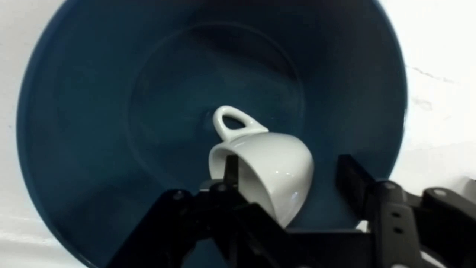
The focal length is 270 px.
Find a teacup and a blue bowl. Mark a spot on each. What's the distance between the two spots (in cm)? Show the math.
Teacup: pixel (286, 160), depth ≈ 15.5 cm
Blue bowl: pixel (167, 75), depth ≈ 16.3 cm
Gap across the image ≈ 8.6 cm
Depth gap = 16.3 - 15.5 = 0.8 cm
Total distance = √(gap across the image² + depth gap²) = √(8.6² + 0.8²) = 8.6 cm
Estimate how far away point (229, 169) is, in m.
0.14
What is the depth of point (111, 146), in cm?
15.4
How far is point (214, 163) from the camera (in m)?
0.17
